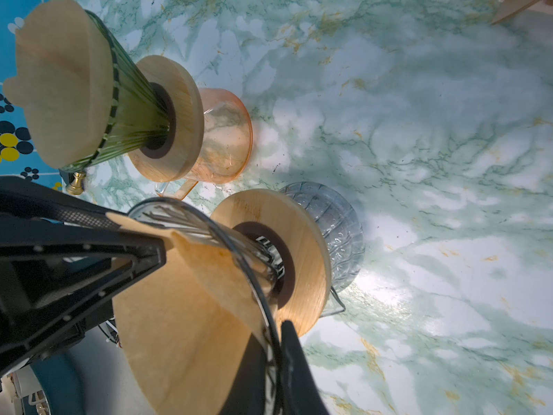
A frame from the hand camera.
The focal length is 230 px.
fingertip-to-brown paper coffee filter near (x=62, y=52) distance: 19.5 centimeters
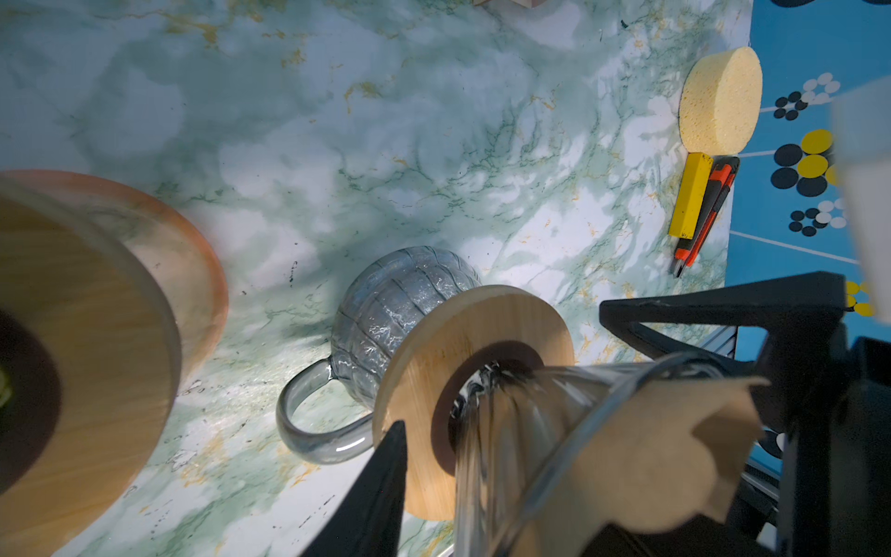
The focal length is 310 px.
fingertip-to-mug near (x=416, y=277) distance: 9.9 centimeters
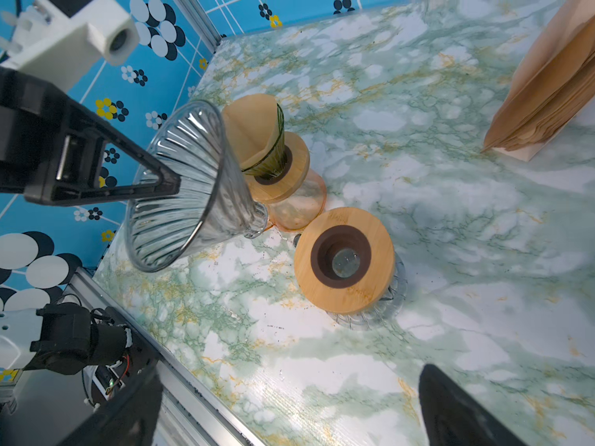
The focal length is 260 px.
fingertip-to-round wooden collar near (x=344, y=228) distance: 18.4 centimeters
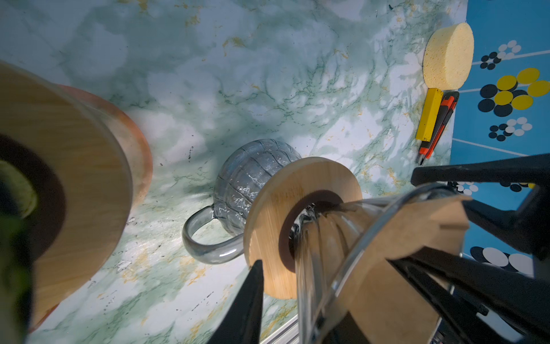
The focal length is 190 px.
fingertip-to-mug near (x=262, y=156) distance: 10.4 centimeters
